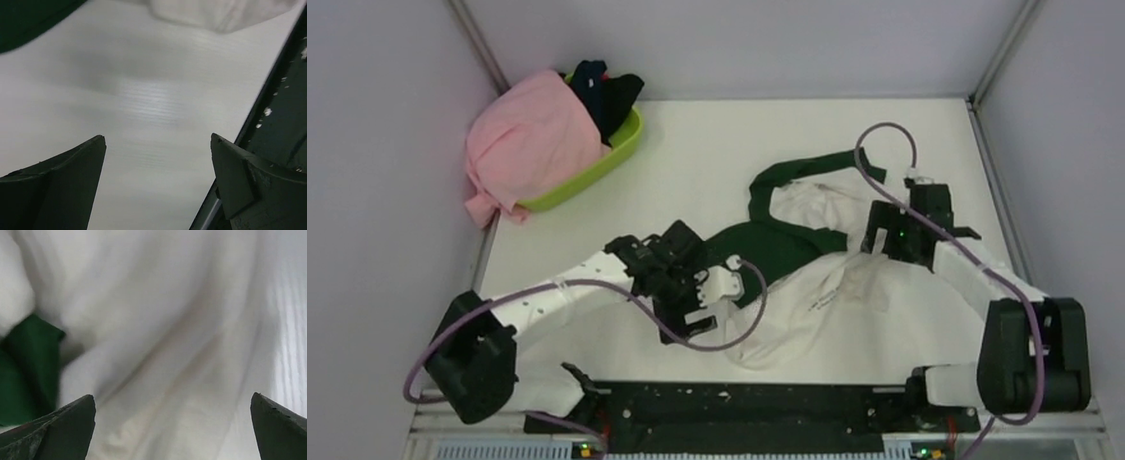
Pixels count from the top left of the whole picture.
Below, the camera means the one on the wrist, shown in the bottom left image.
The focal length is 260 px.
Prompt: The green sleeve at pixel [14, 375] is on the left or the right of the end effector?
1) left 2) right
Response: 1) left

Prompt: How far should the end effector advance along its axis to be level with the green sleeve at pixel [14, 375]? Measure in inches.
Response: 0.5 inches

